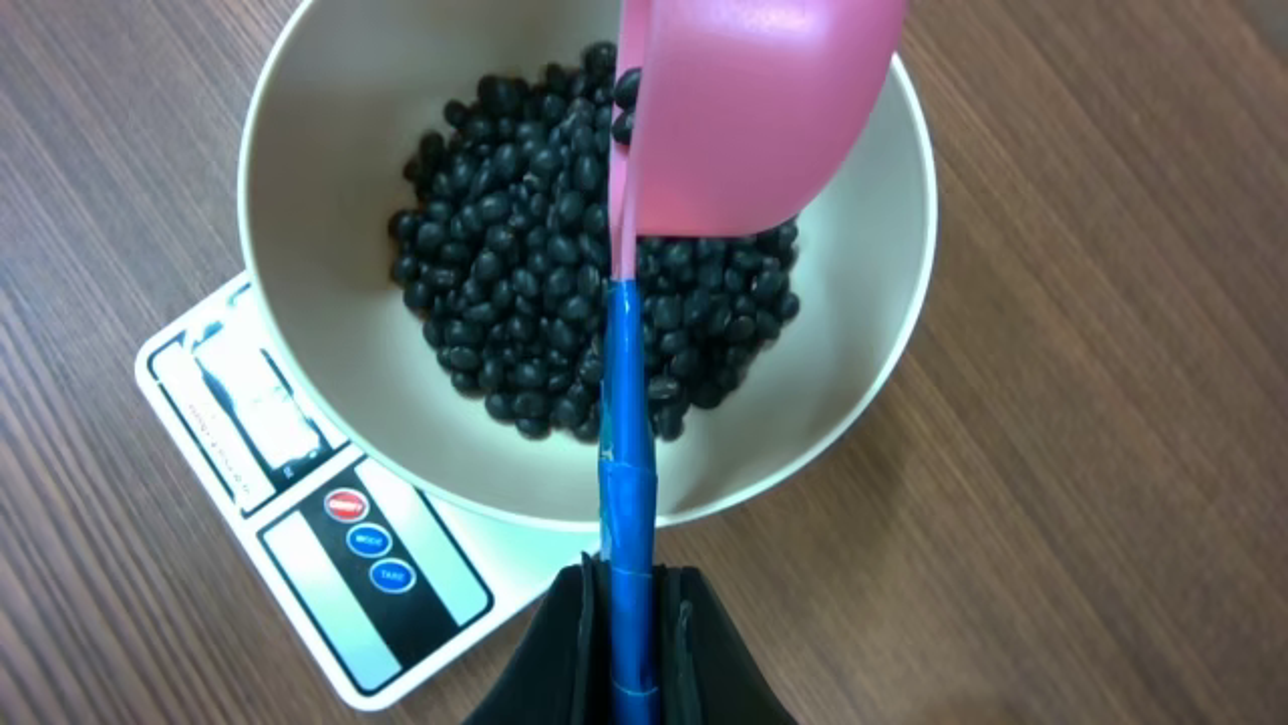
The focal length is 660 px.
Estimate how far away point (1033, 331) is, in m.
0.268
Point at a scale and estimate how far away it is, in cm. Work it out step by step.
Location: (399, 574)
Endpoints: (221, 287), (483, 637)
Span in pixels = sqrt((483 - 221)^2 + (637 - 287)^2) = 437 px
Real span ≈ 15.2 cm
Depth = focal length * real span / span in pixels = 660 * 15.2 / 437 = 23.0 cm
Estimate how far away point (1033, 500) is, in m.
0.257
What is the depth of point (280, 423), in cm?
22.3
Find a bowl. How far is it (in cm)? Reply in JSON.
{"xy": [373, 61], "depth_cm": 17.9}
